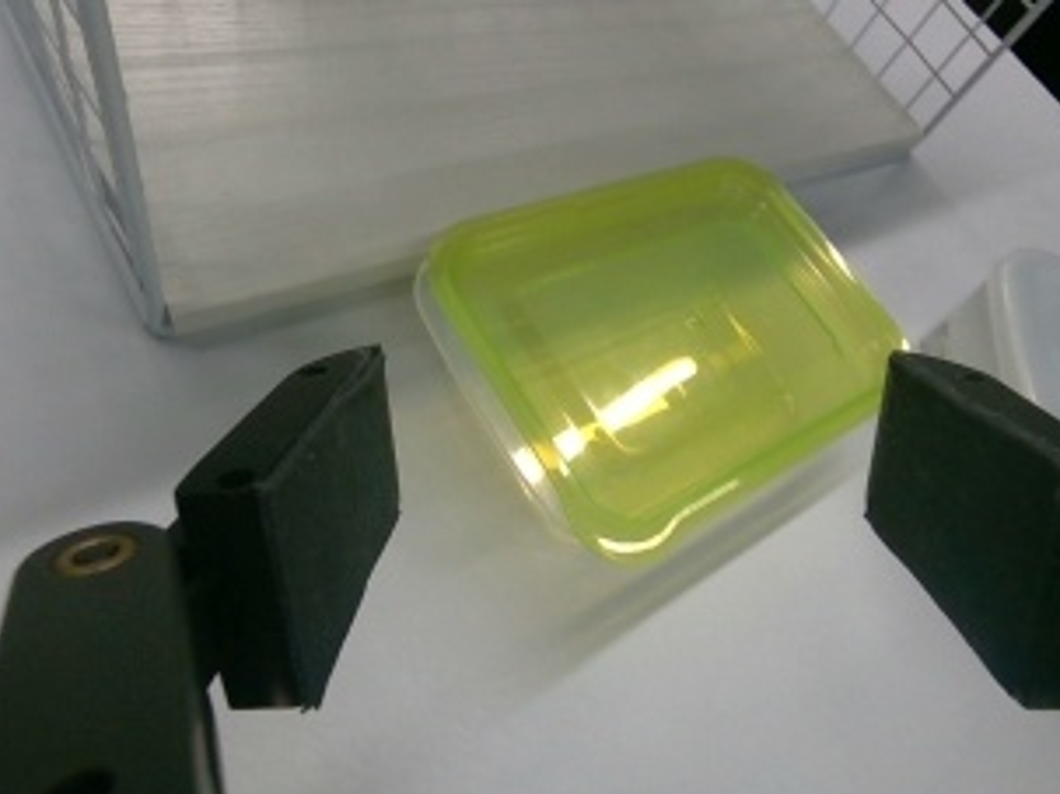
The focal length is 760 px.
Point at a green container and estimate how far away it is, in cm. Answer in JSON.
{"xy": [655, 330], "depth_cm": 27.3}
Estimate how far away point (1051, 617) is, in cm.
7.8
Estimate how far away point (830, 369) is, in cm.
26.5
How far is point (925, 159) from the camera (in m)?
0.432
